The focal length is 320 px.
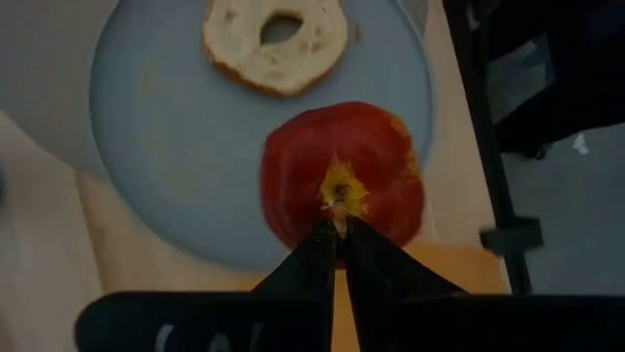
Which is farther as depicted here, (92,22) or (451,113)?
(451,113)

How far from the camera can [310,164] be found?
125mm

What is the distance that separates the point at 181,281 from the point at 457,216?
0.247 meters

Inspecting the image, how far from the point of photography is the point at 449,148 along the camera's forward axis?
294 millimetres

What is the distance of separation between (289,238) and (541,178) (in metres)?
1.446

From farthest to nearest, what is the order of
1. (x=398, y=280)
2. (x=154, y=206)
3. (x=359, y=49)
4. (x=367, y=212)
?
1. (x=359, y=49)
2. (x=154, y=206)
3. (x=367, y=212)
4. (x=398, y=280)

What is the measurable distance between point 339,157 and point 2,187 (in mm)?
266

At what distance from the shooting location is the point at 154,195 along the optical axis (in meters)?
0.240

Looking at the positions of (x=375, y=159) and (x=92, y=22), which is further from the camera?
(x=92, y=22)

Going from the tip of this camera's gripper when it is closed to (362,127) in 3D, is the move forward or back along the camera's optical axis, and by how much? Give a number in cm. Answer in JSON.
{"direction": "forward", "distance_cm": 2.1}

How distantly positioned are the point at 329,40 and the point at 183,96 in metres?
0.127

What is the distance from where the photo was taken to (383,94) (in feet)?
0.909

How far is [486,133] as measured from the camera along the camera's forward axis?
0.987 feet

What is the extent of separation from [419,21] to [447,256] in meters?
0.219

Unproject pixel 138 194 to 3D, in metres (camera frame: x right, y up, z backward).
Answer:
(-0.132, -0.011, -0.236)

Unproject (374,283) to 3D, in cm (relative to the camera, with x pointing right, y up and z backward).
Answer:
(1.3, -2.3, -7.0)

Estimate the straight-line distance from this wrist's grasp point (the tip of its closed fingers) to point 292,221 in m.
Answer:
0.025

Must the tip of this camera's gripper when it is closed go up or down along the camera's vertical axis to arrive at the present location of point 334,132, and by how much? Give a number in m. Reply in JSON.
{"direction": "up", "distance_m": 0.038}

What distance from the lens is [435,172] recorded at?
0.950 ft

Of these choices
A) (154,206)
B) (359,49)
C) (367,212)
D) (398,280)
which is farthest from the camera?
(359,49)

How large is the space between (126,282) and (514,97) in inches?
54.97

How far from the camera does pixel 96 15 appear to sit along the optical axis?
0.248 m

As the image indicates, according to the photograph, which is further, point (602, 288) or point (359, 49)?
point (602, 288)

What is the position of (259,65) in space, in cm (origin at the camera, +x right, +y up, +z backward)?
(-4.3, 8.9, -24.6)

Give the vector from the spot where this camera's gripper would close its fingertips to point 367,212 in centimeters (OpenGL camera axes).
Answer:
(1.1, 0.6, -1.7)

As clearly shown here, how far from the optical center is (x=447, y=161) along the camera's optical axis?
293mm

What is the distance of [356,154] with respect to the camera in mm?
128
